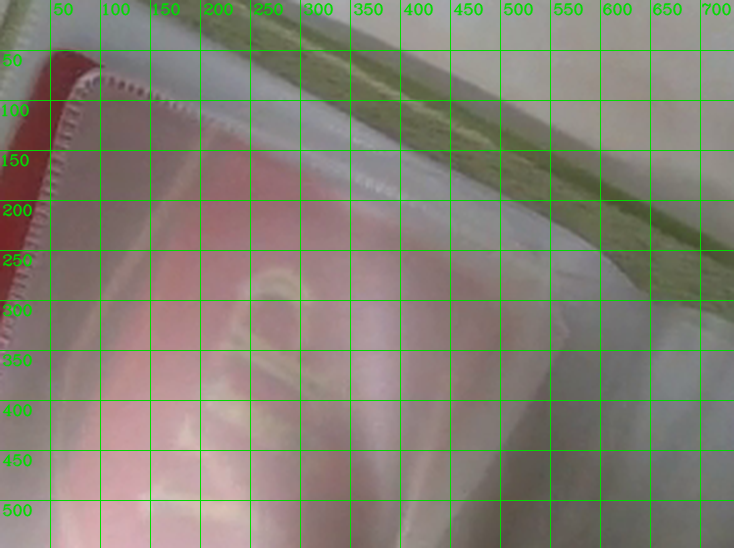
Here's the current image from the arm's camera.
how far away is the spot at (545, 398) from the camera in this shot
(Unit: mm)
93

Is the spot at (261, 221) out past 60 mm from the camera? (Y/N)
Y.

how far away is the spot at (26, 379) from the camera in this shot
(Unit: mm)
109

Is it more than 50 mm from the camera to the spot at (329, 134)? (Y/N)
Y.

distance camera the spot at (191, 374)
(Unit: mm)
104

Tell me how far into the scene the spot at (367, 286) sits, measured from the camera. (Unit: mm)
98

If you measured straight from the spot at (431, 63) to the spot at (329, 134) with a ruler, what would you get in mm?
12

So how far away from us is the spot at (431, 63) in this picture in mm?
99

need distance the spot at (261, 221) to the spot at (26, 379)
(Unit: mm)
33

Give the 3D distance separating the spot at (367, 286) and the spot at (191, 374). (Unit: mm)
22

